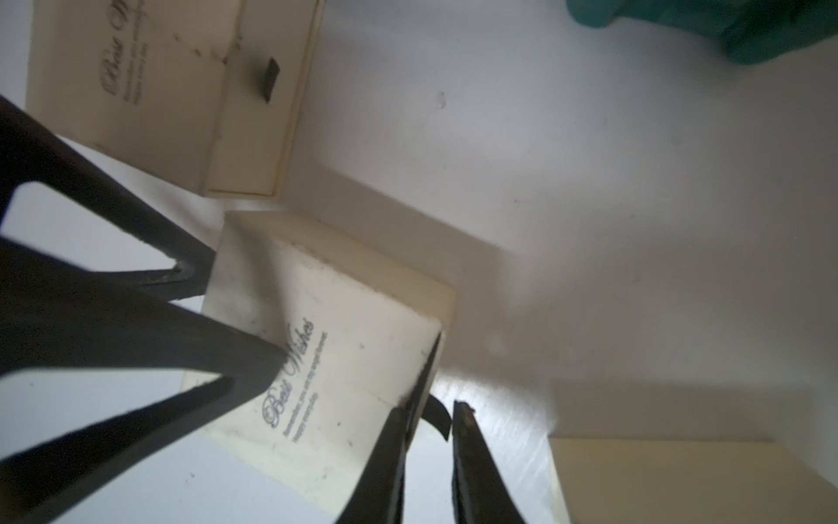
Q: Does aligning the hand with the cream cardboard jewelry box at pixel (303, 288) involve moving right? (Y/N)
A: N.
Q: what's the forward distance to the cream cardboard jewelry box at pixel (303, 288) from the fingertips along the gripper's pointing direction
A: 0.6 inches.
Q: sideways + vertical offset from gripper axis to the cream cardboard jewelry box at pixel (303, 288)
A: Left 1.4 inches; up 1.6 inches.
